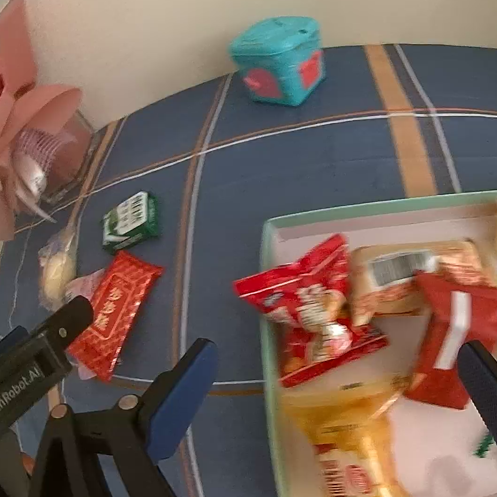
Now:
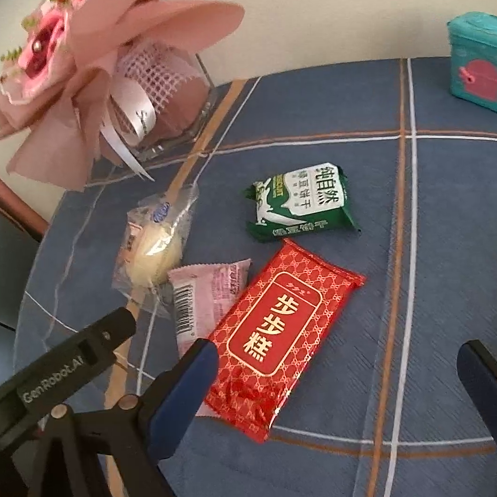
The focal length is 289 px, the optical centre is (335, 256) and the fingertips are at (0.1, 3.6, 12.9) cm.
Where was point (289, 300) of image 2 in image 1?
[117, 290]
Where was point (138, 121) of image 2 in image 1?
[34, 185]
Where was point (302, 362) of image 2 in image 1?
[124, 329]
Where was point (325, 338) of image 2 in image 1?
[138, 311]
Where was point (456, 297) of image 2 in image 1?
[217, 272]
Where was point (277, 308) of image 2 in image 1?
[110, 297]
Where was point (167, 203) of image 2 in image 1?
[61, 239]
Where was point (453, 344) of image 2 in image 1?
[216, 307]
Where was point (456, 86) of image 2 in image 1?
[252, 93]
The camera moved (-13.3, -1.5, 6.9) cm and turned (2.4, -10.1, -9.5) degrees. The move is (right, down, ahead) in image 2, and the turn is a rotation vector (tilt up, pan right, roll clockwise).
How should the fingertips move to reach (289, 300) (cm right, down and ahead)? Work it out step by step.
Same point in image 1: (117, 290)
Lens distortion: too large to triangulate
Depth: about 16.4 cm
Right of the camera = (x - centre x) * depth / focal length = (289 - 335) * 16.4 / 289 = -2.6 cm
Down from the camera = (y - centre y) * depth / focal length = (300 - 256) * 16.4 / 289 = 2.5 cm
From the fingertips = (right, down, depth) - fingertips = (-2.6, 2.5, 16.4) - (0.1, 3.6, 12.9) = (-2.7, -1.1, 3.5) cm
Is that point where the fingertips would close? no
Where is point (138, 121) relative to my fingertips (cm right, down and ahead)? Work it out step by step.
Same point in image 1: (34, 185)
Lens distortion: too large to triangulate
Depth: about 18.3 cm
Right of the camera: about -16.8 cm
Down from the camera: about -11.5 cm
From the fingertips = (right, down, depth) - fingertips = (-16.8, -11.5, 18.3) - (0.1, 3.6, 12.9) = (-16.9, -15.1, 5.4) cm
Is that point where the fingertips would close? no
